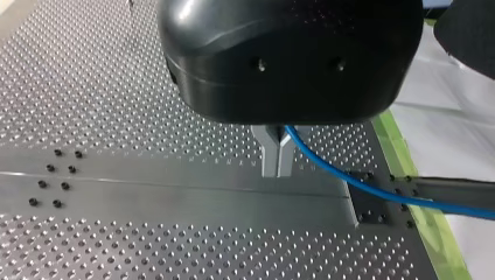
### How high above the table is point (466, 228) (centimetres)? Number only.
0.0

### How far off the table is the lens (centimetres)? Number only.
41.9

